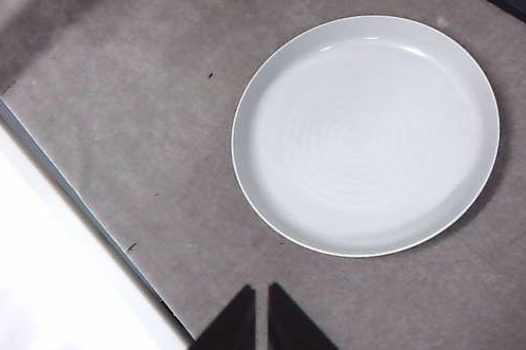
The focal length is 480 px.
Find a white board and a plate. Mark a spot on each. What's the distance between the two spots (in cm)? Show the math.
White board: pixel (30, 283), depth ≈ 38.9 cm
Plate: pixel (272, 81), depth ≈ 37.9 cm
Difference in the image plane ≈ 25.5 cm
Depth difference = 38.9 - 37.9 = 1.0 cm
Total distance = sqrt(difference in the image plane^2 + depth difference^2) = sqrt(25.5^2 + 1.0^2) = 25.5 cm
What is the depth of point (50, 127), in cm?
43.8
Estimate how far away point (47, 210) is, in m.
0.407
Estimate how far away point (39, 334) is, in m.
0.372
